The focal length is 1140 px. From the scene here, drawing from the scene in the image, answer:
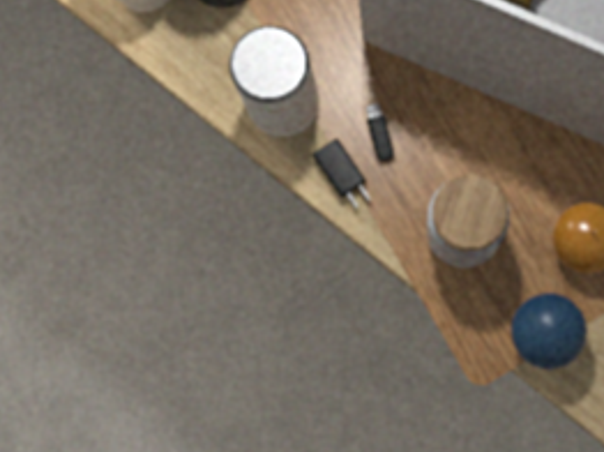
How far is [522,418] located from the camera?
1917 millimetres

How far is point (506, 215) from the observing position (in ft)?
3.063

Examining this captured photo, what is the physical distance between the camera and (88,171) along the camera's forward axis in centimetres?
205.0

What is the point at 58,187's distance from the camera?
80.70 inches

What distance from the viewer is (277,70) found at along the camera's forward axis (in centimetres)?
94.6

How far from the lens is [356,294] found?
1.976 metres

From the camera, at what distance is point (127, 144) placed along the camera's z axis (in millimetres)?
2053

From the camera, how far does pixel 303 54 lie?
37.28 inches
